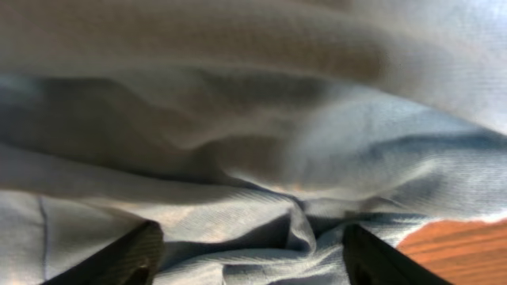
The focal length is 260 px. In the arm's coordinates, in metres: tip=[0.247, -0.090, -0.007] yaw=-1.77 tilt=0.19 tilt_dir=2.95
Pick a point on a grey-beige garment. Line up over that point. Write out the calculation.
Grey-beige garment: at (254, 122)
Going straight down, the gripper lands at: (251, 234)
Error right in the picture ≈ 0.001 m
Error up in the picture ≈ 0.048 m
Picture right, in the arm's axes = (cos(yaw), sin(yaw)) = (cos(-1.77), sin(-1.77)) = (-0.198, -0.980)
Picture up, in the arm's axes = (-sin(yaw), cos(yaw)) = (0.980, -0.198)
Move = error right × picture right + error up × picture up = 0.001 × (-0.198, -0.980) + 0.048 × (0.980, -0.198) = (0.047, -0.010) m
Target = tip + move = (0.247, -0.090) + (0.047, -0.010) = (0.294, -0.100) m
Length of the move = √(0.047² + (-0.010)²) = 0.048 m
Lined up already (within 0.02 m)? 0.048 ≥ 0.02, so no
